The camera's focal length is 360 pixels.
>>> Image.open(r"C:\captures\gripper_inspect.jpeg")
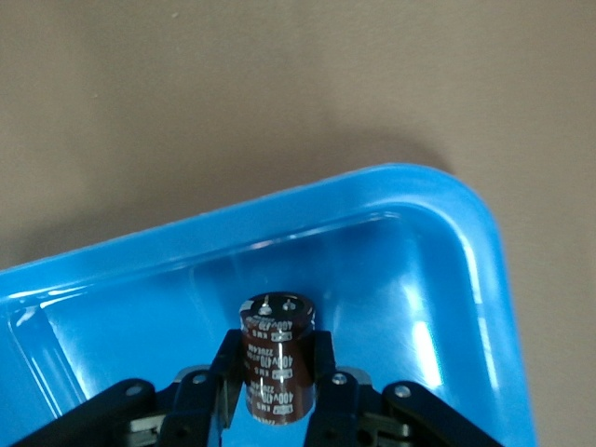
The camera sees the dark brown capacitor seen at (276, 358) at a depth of 13 centimetres.
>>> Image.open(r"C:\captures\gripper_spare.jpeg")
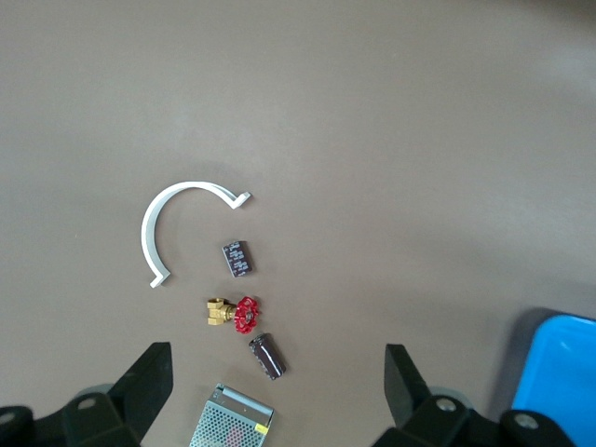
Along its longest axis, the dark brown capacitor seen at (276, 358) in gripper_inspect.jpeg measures 5 centimetres.
